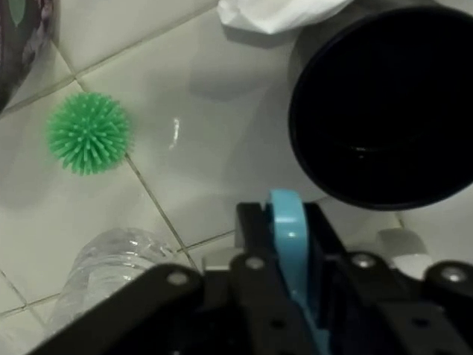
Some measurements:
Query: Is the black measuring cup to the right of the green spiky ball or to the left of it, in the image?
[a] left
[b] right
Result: [b] right
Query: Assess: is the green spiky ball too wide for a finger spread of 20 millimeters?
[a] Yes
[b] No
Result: [a] Yes
